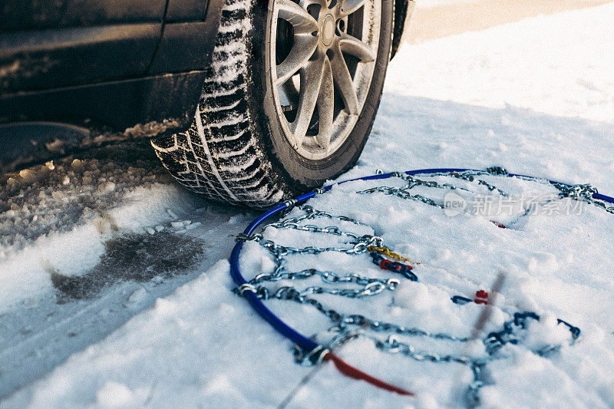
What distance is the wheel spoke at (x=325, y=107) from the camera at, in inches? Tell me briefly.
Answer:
The wheel spoke at (x=325, y=107) sits 48.6 in from the camera.
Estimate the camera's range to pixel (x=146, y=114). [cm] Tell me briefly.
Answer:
From where the picture was taken, pixel (x=146, y=114) is about 88.2 cm away.
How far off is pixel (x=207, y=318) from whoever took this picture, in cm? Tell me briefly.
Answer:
Pixel (x=207, y=318) is at a depth of 84.7 cm.
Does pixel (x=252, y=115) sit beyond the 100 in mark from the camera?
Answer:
nope
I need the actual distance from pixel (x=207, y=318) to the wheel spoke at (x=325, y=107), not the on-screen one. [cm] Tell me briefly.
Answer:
Between pixel (x=207, y=318) and the wheel spoke at (x=325, y=107), the distance is 53.4 cm.
